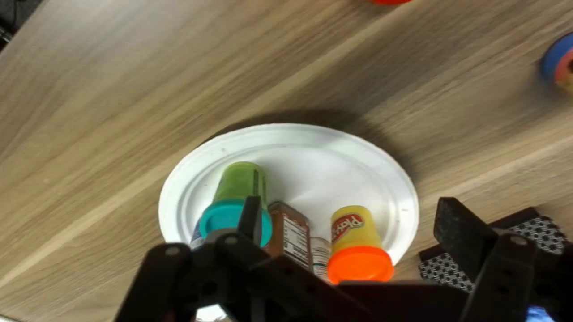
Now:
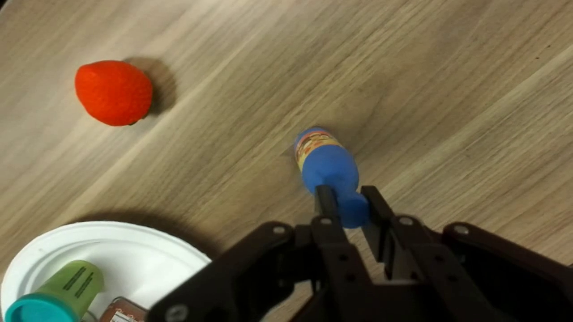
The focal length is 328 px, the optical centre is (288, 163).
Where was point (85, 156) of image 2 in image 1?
[292, 40]
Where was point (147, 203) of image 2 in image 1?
[346, 106]
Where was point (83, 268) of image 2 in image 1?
[256, 171]
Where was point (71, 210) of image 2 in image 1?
[253, 106]
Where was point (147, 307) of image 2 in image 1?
[304, 214]
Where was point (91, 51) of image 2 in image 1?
out of view
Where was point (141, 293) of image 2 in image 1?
[303, 199]
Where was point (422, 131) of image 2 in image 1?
out of view
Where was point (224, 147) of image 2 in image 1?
[469, 46]
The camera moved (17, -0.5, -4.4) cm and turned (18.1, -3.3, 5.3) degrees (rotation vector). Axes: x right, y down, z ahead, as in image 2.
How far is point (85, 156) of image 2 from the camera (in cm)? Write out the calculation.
Match in image 1: (292, 40)
Lens distortion: small
Corrected for the turn = (292, 40) rotated by (-18.1, 3.3, -5.3) degrees = (304, 148)
Shift in x = 304 − 85 = 219 px
Pixels from centre = 304 − 288 = 16 px
Depth = (focal length × move right − pixels from centre × move ahead) ÷ shift = (328 × 17 − 16 × (-4.4)) ÷ 219 = (5576 − (-70.4)) ÷ 219 = 5646.4 ÷ 219 = 25.8 cm
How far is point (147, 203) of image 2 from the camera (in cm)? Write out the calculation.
Match in image 1: (346, 106)
Lens distortion: small
Corrected for the turn = (346, 106) rotated by (-18.1, 3.3, -5.3) degrees = (365, 204)
Shift in x = 365 − 147 = 218 px
Pixels from centre = 365 − 288 = 77 px
Depth = (focal length × move right − pixels from centre × move ahead) ÷ shift = (328 × 17 − 77 × (-4.4)) ÷ 218 = (5576 − (-338.8)) ÷ 218 = 5914.8 ÷ 218 = 27.1 cm
